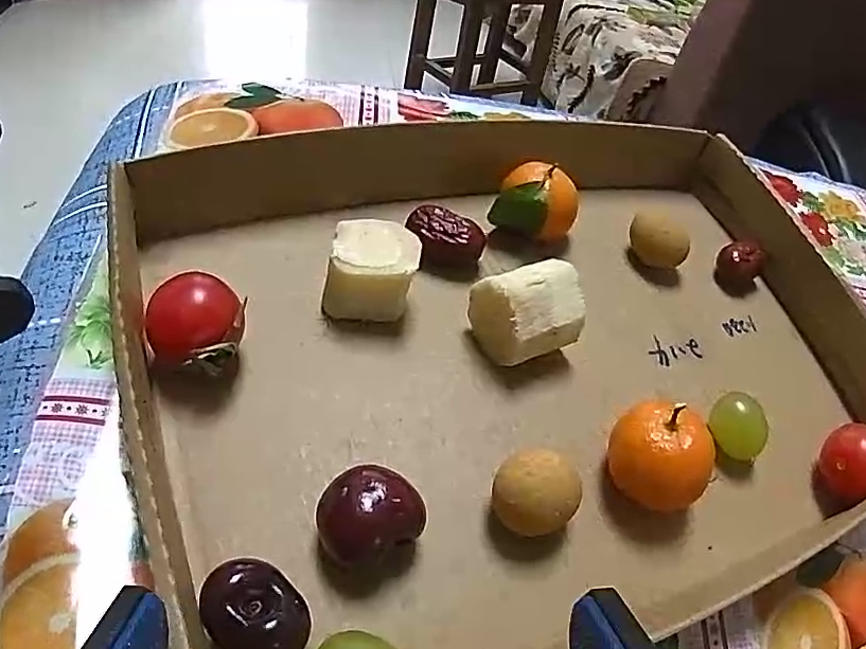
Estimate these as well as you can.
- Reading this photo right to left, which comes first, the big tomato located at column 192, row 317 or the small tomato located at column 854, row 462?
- the small tomato
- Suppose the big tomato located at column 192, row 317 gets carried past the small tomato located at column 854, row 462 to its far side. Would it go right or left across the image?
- right
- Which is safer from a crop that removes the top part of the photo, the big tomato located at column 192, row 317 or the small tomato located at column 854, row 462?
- the small tomato
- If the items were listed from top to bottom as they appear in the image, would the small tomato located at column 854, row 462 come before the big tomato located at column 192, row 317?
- no
